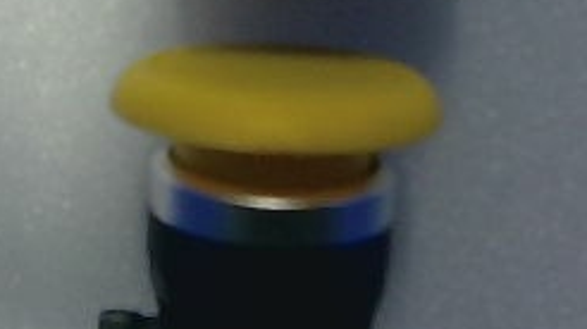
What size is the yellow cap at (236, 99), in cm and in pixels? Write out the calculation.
Actual size ≈ 4.2 cm
Endpoints: (113, 95), (437, 108)
Apparent size = √((437 - 113)² + (108 - 95)²) = 324 px
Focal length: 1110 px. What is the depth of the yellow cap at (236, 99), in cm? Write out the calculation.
Depth = focal length · actual size / apparent size = 1110 · 4.2 / 324 = 14.4 cm
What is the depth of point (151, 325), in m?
0.145
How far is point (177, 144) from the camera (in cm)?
14.2
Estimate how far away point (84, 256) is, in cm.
17.2
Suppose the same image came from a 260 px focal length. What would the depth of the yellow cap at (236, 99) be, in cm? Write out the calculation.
Depth = focal length · actual size / apparent size = 260 · 4.2 / 324 = 3.4 cm
